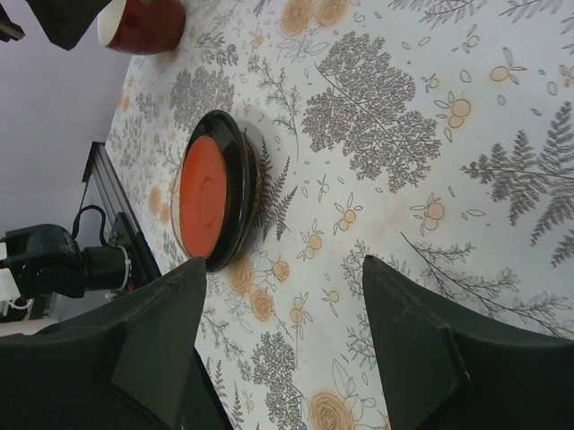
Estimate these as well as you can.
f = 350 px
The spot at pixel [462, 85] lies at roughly 20 centimeters from the camera.
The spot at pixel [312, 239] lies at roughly 27 centimeters from the camera.
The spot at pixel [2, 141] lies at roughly 60 centimeters from the camera.
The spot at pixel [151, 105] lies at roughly 52 centimeters from the camera.
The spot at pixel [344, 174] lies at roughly 25 centimeters from the camera.
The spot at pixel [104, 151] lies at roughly 67 centimeters from the camera.
